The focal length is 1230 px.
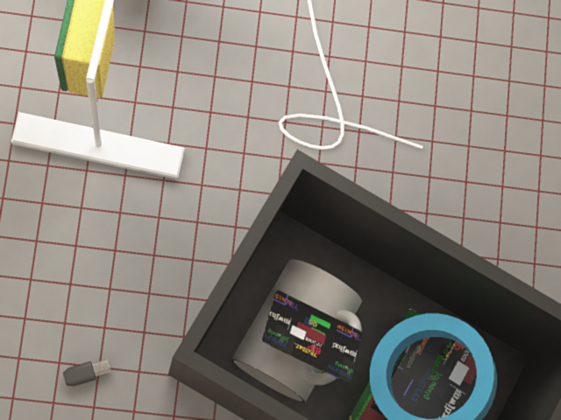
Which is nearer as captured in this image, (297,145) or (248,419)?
(248,419)

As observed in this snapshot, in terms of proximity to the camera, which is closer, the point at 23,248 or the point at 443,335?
the point at 443,335

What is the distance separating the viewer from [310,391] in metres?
1.099

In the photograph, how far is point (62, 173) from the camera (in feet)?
3.830

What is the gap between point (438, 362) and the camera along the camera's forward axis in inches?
42.24

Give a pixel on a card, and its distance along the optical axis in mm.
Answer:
(312, 336), 1045 mm

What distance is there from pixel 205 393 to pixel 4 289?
0.694ft

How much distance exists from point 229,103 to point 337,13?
14.5cm

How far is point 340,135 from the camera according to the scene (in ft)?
3.948

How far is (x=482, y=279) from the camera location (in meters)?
1.029

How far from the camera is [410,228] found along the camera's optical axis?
3.337ft

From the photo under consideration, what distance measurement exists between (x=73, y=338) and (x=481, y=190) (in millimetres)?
419

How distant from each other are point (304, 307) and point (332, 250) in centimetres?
13.3

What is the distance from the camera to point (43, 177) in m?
1.165

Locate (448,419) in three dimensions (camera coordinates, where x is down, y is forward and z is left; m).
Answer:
(0.172, 1.010, -0.138)

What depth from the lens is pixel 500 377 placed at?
3.835 ft

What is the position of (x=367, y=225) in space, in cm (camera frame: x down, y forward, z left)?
(1.3, 106.6, -7.5)
